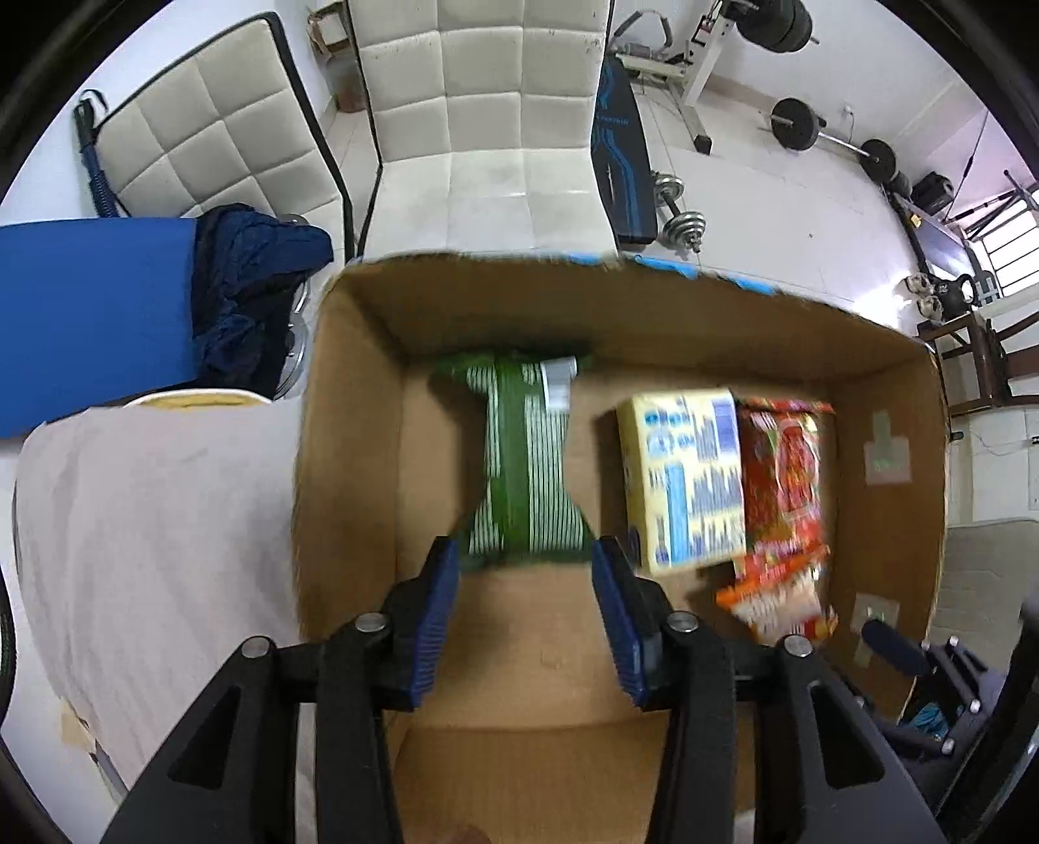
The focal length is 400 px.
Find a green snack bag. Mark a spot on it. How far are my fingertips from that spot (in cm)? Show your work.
Where the fingertips would meet: pixel (523, 545), depth ≈ 13.1 cm
Green snack bag: pixel (525, 520), depth ≈ 17.5 cm
Forward = object depth − fingertip depth = 17.5 − 13.1 = 4.4 cm
Right of the fingertips ≈ 0.1 cm
Down from the fingertips ≈ 0.0 cm
Total distance = √(forward² + right² + down²) = √(4.4² + 0.1² + 0.0²) = 4.4 cm
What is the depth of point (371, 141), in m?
1.005
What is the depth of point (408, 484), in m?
0.213
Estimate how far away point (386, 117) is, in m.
0.460
